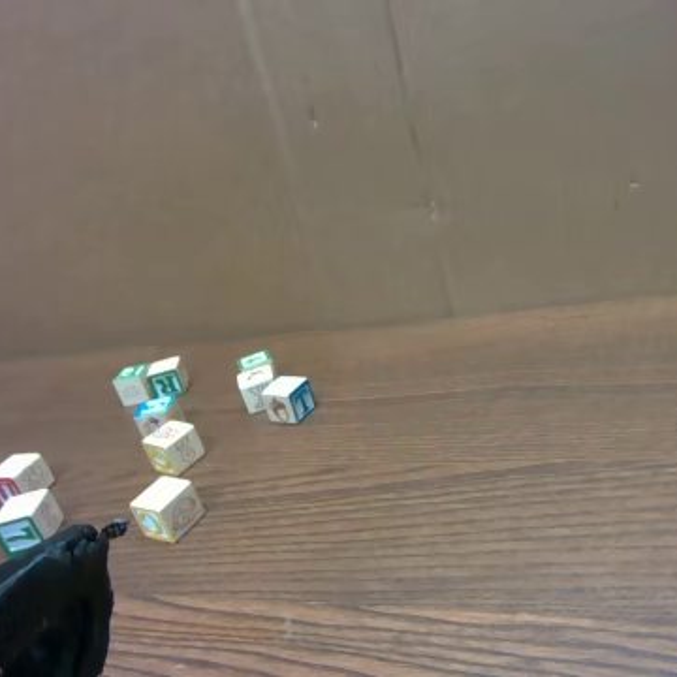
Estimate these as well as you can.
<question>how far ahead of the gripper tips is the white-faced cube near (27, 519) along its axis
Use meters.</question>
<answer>0.256</answer>
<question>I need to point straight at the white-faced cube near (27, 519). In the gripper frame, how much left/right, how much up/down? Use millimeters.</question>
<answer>left by 282, down by 220</answer>
